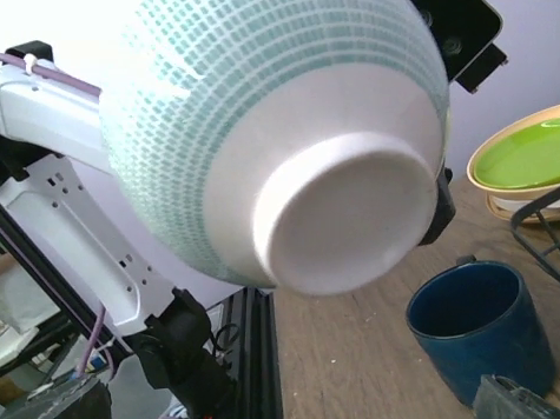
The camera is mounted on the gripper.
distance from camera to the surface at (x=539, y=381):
32.0 cm
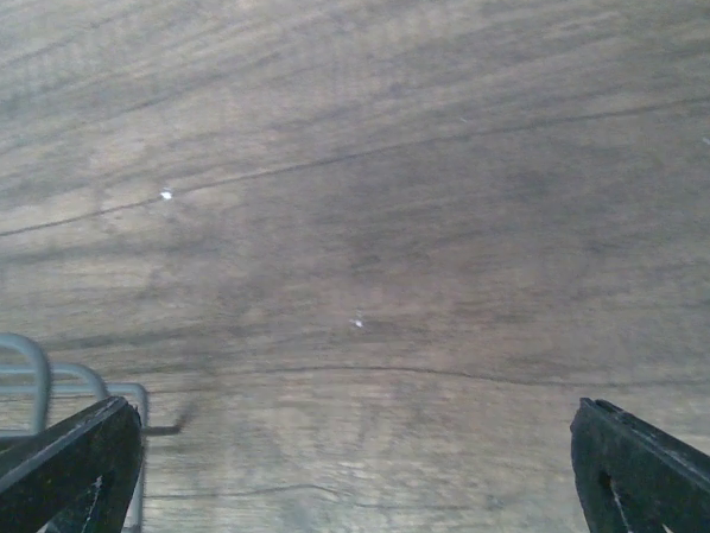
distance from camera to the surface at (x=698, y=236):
15.6 cm
